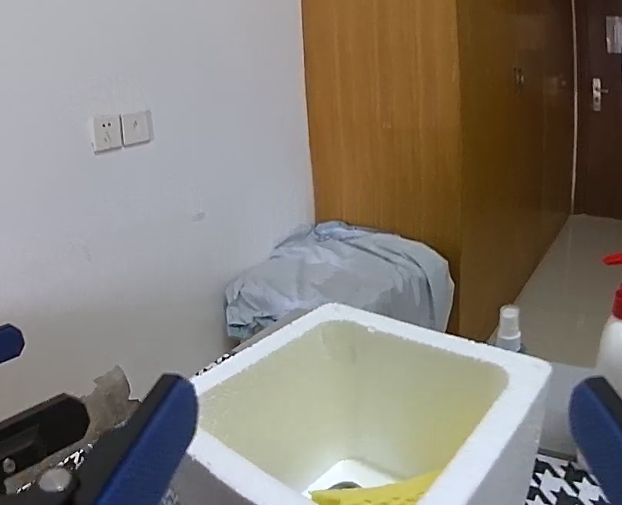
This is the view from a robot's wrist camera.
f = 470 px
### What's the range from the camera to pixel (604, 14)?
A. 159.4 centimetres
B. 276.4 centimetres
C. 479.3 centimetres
B

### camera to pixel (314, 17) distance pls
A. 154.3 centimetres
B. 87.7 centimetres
A

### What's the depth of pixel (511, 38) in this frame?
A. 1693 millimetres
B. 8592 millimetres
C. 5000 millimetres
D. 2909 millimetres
A

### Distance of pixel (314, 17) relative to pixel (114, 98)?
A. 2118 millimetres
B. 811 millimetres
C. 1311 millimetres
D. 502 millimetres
B

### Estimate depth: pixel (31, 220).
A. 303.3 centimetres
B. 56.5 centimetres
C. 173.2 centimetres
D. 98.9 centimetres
D

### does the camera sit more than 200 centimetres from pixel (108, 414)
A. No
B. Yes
A

